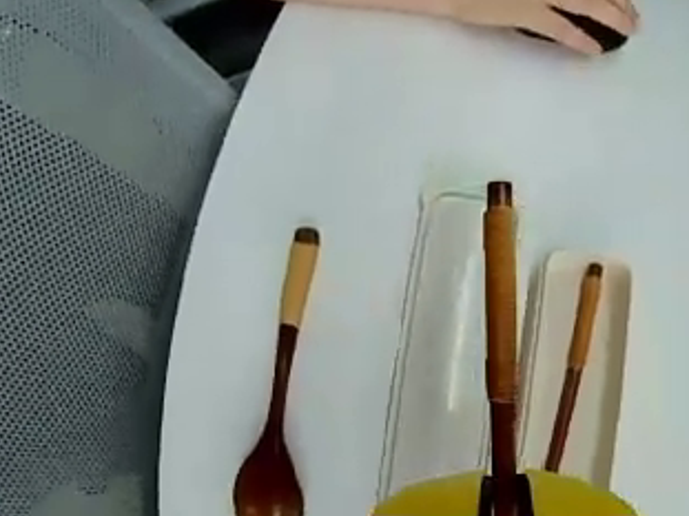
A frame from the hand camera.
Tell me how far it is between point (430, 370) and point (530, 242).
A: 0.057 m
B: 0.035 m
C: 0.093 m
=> C
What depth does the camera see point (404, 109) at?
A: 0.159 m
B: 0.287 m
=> B
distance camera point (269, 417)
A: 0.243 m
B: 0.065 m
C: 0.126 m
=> A
